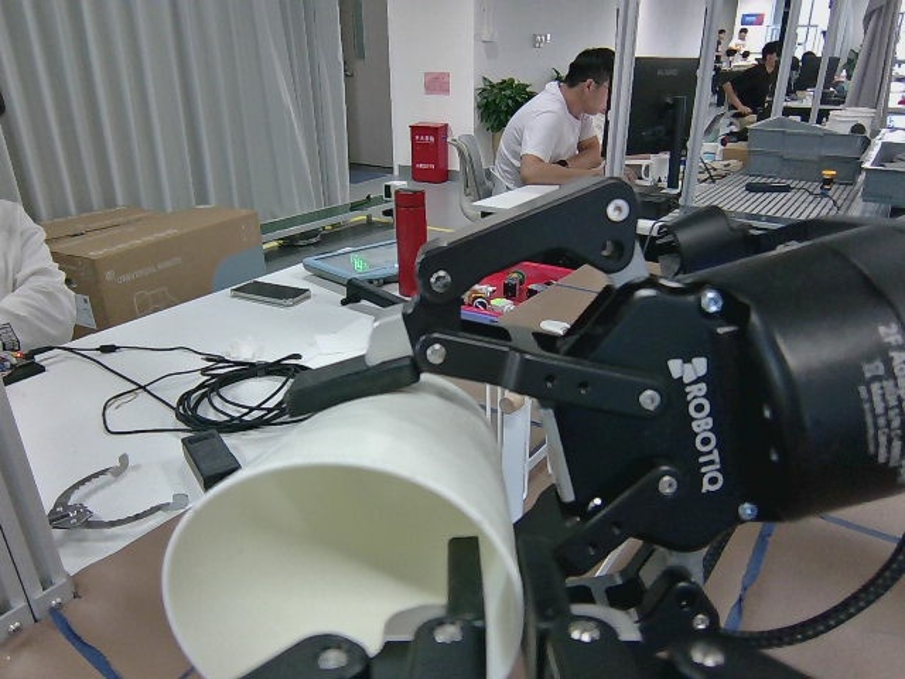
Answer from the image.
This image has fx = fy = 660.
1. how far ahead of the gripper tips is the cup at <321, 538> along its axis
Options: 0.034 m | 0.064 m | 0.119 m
0.034 m
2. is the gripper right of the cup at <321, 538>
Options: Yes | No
Yes
